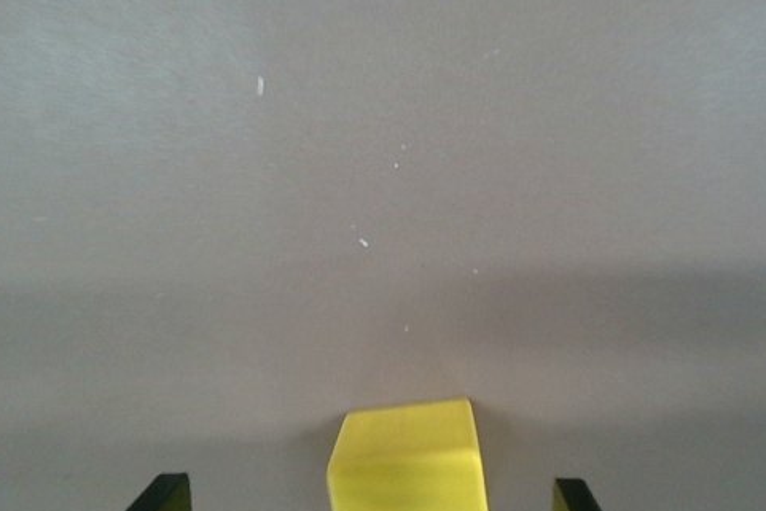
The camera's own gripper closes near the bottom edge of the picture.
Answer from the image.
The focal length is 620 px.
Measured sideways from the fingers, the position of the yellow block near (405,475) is 7 mm to the right.
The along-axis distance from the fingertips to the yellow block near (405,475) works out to 25 mm.
